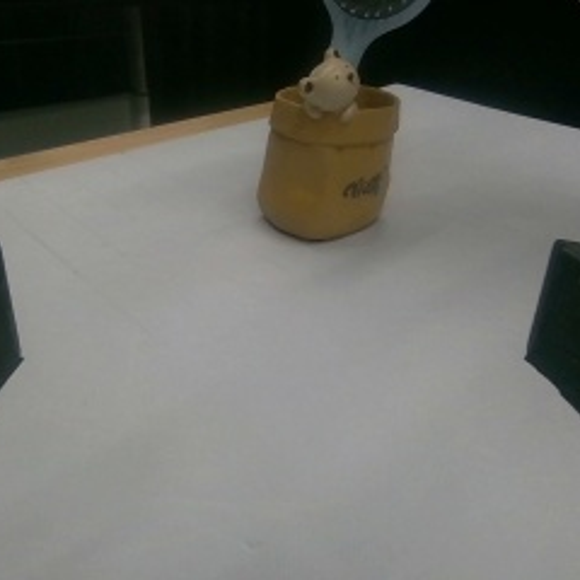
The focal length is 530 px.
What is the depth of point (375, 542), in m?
0.162
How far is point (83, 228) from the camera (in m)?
0.331
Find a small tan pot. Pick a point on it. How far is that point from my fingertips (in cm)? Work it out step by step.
Where the fingertips would meet: pixel (270, 268), depth ~ 10.8 cm
Small tan pot: pixel (322, 187), depth ~ 29.9 cm
Ahead = object depth - fingertip depth = 29.9 - 10.8 = 19.1 cm
Right of the fingertips ~ 3.8 cm
Down from the fingertips ~ -5.5 cm
Distance = sqrt(ahead**2 + right**2 + down**2) = sqrt(19.1**2 + 3.8**2 + (-5.5)**2) = 20.2 cm
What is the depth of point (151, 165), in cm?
42.6
